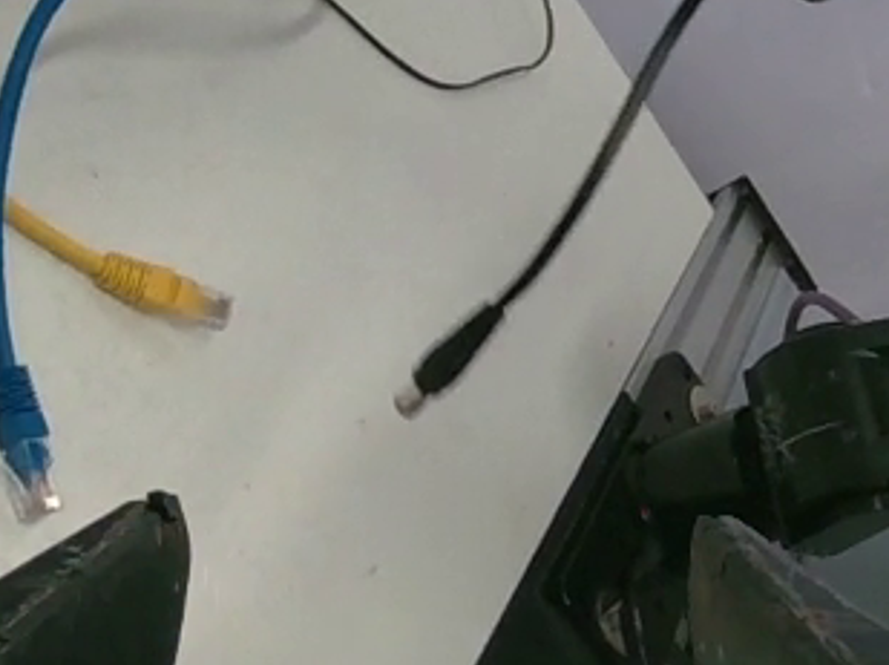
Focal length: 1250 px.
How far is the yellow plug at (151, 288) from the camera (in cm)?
39.9
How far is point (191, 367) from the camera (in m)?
0.412
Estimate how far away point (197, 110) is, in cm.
45.8
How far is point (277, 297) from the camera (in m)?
0.454
